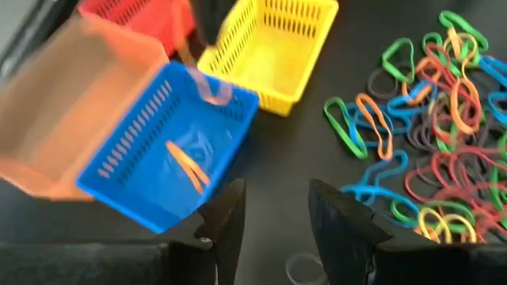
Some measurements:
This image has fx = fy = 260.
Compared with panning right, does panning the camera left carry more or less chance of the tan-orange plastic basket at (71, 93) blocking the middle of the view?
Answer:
More.
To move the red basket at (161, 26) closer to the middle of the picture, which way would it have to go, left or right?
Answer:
Right.
